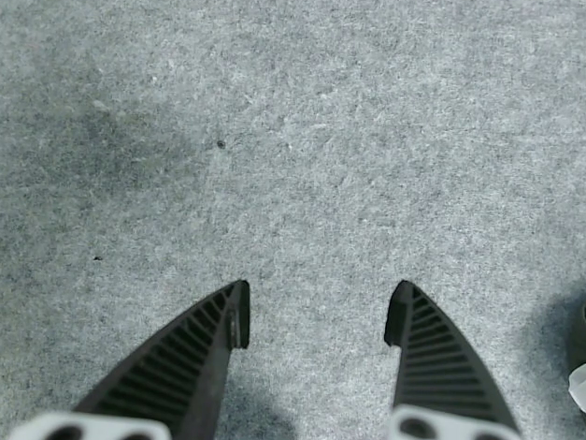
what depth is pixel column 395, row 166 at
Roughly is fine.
28 cm

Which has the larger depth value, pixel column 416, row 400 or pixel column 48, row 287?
Pixel column 48, row 287

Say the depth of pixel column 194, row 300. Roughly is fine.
27 cm

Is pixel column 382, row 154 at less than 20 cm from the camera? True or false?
False

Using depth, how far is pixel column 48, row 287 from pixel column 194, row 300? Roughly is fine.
10 cm

